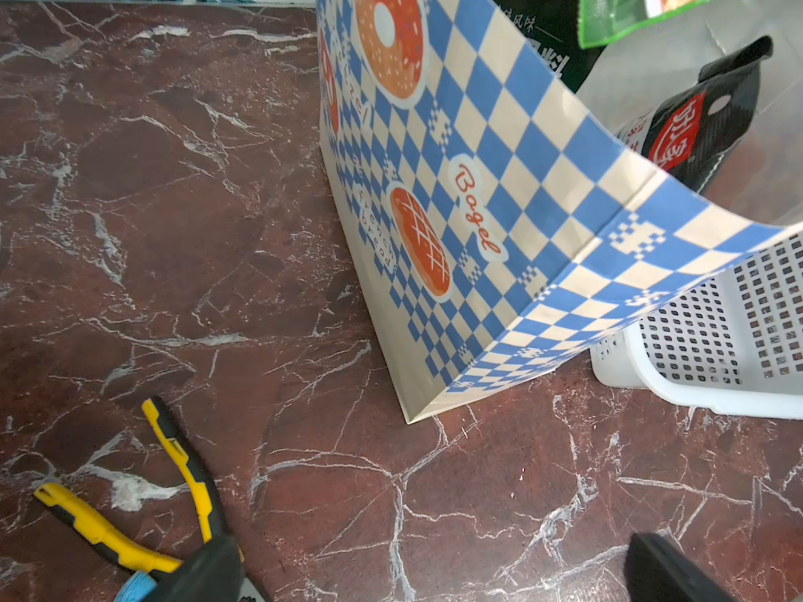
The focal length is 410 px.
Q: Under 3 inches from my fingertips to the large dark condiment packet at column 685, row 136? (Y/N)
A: N
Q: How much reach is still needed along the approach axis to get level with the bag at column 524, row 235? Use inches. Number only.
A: 2.5
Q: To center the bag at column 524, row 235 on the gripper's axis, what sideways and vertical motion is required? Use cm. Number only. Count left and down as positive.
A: (-2.9, -5.3)
